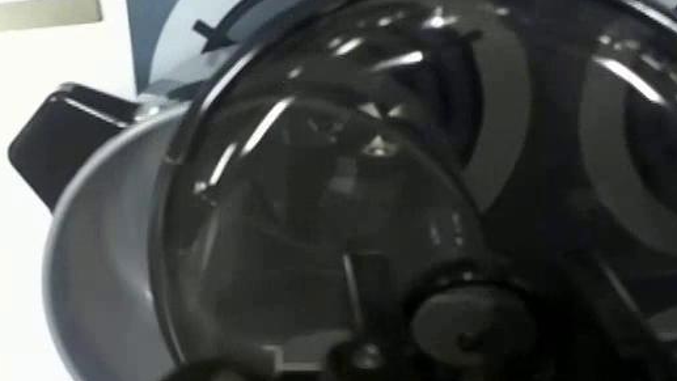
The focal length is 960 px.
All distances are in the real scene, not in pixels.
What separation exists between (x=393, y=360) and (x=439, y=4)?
0.062 metres

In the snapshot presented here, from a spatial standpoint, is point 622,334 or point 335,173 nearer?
point 622,334

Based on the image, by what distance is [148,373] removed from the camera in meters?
0.302

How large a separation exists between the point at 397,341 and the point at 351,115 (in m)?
0.044

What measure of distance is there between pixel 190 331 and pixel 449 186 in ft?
0.193

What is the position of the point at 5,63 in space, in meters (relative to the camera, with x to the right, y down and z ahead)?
(-0.104, -0.040, 0.296)

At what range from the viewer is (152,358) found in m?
0.307

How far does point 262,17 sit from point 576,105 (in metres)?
0.143

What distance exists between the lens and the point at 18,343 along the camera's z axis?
348 mm

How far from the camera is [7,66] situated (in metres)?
0.296

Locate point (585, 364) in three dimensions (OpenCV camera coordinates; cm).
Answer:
(4.0, 2.9, 15.9)

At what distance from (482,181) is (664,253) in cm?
3.4

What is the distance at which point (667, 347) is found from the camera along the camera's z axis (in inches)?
5.24

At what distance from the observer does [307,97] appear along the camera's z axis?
0.539ft

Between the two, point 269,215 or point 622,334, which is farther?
point 269,215

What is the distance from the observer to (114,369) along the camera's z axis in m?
0.289

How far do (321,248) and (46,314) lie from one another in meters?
0.126

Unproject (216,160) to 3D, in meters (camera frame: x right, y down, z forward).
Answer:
(-0.022, -0.005, 0.173)

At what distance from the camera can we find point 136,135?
24.4 centimetres

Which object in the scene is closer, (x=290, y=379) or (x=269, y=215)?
(x=290, y=379)

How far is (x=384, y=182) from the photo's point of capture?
0.163 meters
